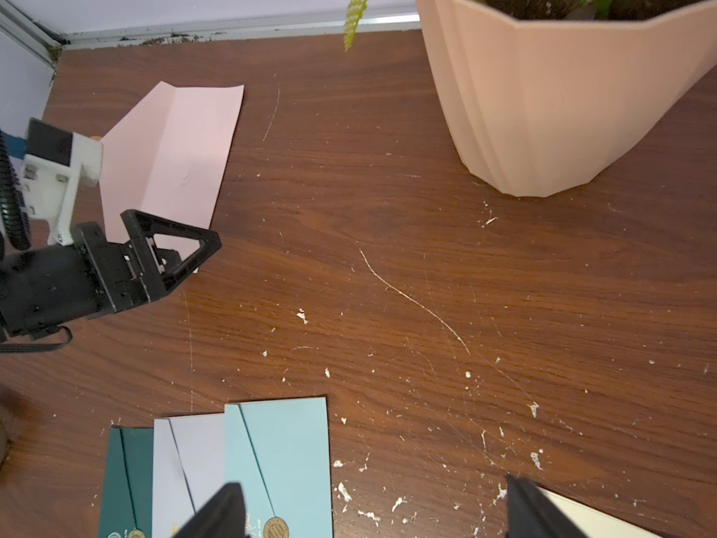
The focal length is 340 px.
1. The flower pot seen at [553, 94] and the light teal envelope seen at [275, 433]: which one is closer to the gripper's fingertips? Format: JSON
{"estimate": "flower pot"}
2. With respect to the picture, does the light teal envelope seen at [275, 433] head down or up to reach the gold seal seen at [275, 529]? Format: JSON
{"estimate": "down"}
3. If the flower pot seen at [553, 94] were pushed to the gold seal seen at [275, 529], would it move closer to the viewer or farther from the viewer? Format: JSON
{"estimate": "farther"}
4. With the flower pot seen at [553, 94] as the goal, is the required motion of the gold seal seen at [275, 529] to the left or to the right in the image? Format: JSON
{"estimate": "right"}
